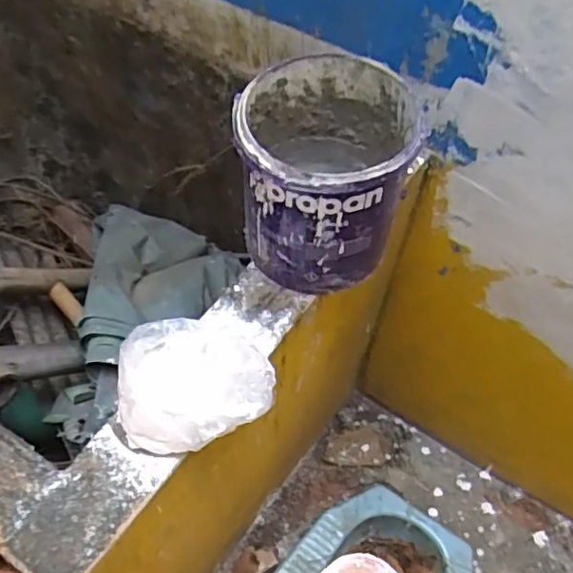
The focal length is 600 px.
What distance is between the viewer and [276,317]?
71.7 cm

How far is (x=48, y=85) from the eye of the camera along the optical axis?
131.9 cm

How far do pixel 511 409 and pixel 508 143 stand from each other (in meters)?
0.60

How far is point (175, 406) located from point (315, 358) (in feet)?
1.29

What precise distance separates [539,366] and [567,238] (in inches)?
11.60

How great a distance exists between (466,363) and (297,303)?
1.863 feet

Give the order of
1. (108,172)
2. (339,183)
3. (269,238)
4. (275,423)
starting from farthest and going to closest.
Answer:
(108,172)
(275,423)
(269,238)
(339,183)

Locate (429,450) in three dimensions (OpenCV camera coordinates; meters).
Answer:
(0.341, 0.400, 1.420)

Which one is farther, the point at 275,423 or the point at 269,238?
the point at 275,423

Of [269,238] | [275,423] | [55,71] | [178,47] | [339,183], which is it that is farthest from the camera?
[55,71]

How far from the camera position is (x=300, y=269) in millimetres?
713

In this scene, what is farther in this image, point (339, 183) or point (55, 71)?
point (55, 71)

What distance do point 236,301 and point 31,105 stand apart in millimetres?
870

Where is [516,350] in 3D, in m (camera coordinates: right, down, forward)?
(0.394, 0.116, 1.055)

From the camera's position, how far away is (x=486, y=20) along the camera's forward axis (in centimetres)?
72.1

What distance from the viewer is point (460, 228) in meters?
0.94

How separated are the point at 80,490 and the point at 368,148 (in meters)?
0.51

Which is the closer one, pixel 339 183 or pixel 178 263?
pixel 339 183

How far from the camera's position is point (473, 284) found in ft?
3.27

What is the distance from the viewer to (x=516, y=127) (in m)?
0.79

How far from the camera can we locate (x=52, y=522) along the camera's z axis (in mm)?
559

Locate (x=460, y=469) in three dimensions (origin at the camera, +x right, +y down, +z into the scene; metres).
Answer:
(0.414, 0.444, 1.409)

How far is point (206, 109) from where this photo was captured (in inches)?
43.46
